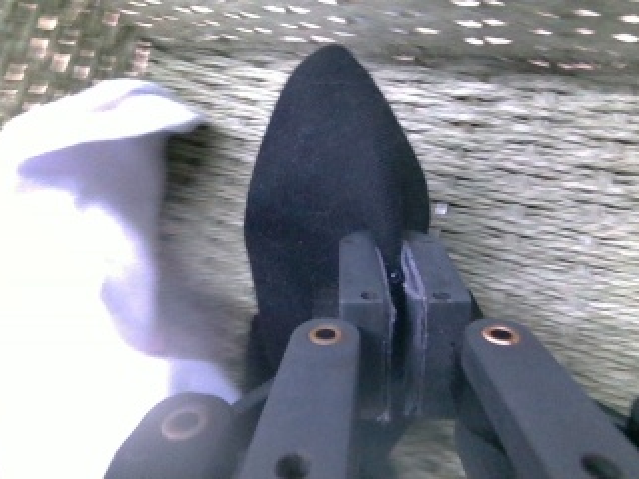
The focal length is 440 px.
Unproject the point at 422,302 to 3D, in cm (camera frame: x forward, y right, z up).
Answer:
(7.7, 1.9, -1.1)

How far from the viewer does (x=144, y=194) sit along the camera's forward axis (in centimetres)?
20.4

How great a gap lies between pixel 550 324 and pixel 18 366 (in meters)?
0.19

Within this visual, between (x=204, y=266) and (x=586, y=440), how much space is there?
0.588 feet

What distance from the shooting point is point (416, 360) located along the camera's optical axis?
0.261ft

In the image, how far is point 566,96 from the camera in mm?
147

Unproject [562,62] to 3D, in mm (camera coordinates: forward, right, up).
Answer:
(148, 86, 63)

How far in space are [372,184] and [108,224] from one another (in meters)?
0.11

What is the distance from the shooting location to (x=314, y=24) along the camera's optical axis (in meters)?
0.18

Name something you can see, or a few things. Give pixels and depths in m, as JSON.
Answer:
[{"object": "black sock", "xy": [330, 170], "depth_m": 0.143}]

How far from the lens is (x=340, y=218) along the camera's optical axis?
5.42 inches

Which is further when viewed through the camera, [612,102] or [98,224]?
[98,224]

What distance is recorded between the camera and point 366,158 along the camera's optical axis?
0.428ft

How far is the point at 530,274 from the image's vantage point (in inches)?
5.65

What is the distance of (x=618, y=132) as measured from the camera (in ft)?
0.45

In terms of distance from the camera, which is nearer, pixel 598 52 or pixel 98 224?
pixel 598 52

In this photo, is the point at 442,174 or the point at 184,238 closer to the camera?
the point at 442,174

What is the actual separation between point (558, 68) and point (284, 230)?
0.12 meters
